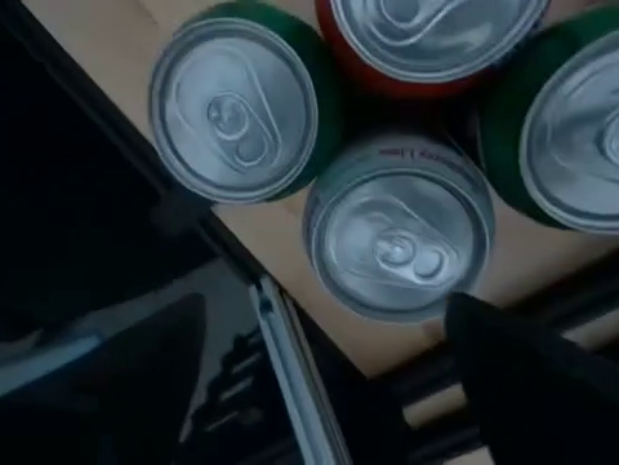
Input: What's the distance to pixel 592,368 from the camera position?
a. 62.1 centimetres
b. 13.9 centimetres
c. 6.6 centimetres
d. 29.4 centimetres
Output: c
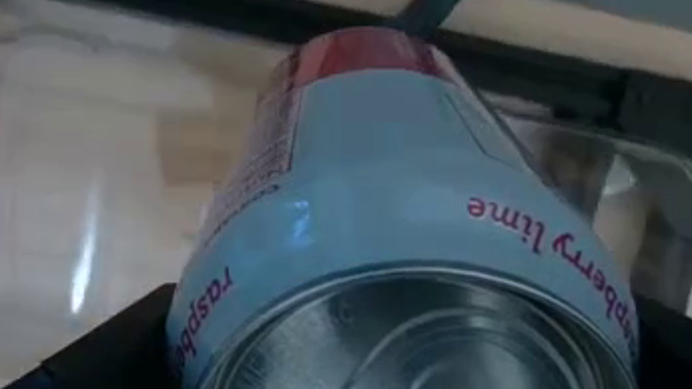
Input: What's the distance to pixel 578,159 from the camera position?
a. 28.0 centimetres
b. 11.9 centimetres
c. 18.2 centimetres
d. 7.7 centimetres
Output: a
